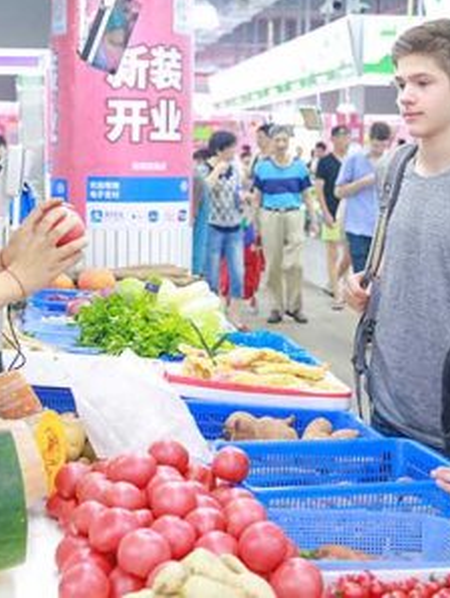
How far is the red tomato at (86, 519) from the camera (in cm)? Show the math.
Endpoints: (98, 501), (74, 534)
Real span ≈ 7.7 cm
Span in the image = sqrt((98 - 74)^2 + (534 - 501)^2) = 41 px
Focal length ≈ 1100 px
Distance = focal length * real span / span in the image = 1100 * 7.7 / 41 = 206.6 cm
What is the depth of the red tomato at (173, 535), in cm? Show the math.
Endpoints: (162, 515), (189, 553)
Real span ≈ 8.4 cm
Span in the image = sqrt((189 - 162)^2 + (553 - 515)^2) = 47 px
Distance = focal length * real span / span in the image = 1100 * 8.4 / 47 = 196.6 cm
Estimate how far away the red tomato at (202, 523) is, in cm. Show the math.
Endpoints: (184, 519), (224, 519)
Real span ≈ 7.6 cm
Span in the image = 224 - 184 = 40 px
Distance = focal length * real span / span in the image = 1100 * 7.6 / 40 = 209.0 cm
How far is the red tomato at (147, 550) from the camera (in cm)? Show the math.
Endpoints: (116, 553), (171, 553)
Real span ≈ 9.6 cm
Span in the image = 171 - 116 = 55 px
Distance = focal length * real span / span in the image = 1100 * 9.6 / 55 = 192.0 cm
